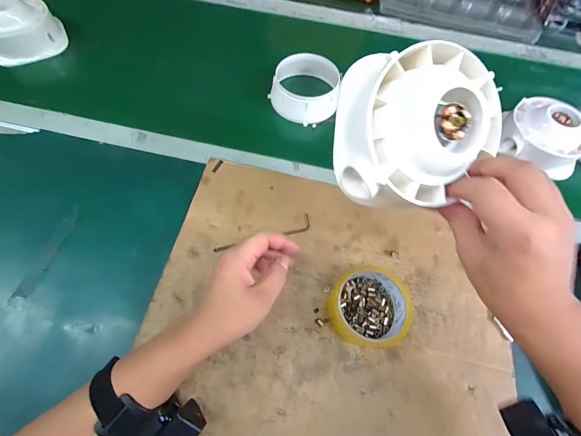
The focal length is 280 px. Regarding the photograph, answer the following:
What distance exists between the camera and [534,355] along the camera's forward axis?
231 mm

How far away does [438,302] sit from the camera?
1.260 feet

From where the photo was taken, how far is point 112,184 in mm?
437

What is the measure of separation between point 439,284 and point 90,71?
0.868 metres

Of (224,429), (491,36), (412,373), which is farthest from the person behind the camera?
(491,36)

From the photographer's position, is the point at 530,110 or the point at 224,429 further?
the point at 530,110

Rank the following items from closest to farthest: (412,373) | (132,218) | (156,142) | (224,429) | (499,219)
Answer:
(499,219) → (224,429) → (412,373) → (132,218) → (156,142)

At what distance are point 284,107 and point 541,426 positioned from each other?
20.30 inches

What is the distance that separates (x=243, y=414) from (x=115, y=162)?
407 millimetres

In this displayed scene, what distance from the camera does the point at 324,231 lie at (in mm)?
412

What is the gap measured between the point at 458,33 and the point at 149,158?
0.716m

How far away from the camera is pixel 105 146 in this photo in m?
0.453

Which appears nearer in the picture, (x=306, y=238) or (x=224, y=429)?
(x=224, y=429)

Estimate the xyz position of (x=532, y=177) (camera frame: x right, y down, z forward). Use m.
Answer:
(0.174, -0.029, 0.209)

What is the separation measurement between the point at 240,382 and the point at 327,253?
193 millimetres

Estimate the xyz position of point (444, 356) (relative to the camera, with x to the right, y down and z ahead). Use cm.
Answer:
(18.9, 17.2, 35.5)

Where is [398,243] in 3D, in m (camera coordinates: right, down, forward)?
(0.155, 0.036, 0.413)

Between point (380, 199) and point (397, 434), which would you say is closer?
point (397, 434)

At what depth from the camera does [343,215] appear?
1.385 ft

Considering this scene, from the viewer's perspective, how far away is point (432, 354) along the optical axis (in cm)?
35.5

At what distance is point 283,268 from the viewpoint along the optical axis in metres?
0.301

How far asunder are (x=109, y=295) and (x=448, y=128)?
421mm

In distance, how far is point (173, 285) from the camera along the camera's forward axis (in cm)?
36.6
